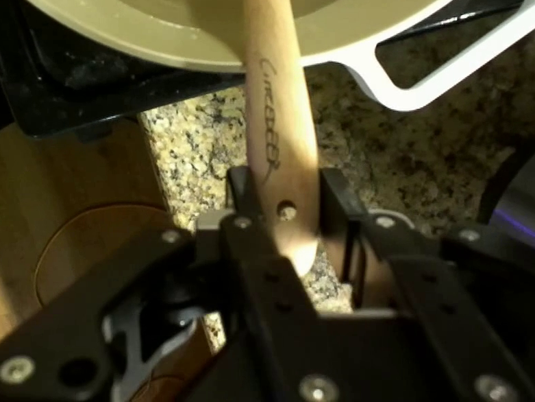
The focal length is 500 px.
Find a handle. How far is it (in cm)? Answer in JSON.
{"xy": [281, 140], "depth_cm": 16.2}
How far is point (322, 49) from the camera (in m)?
0.187
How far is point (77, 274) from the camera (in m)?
1.362
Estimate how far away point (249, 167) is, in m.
0.167
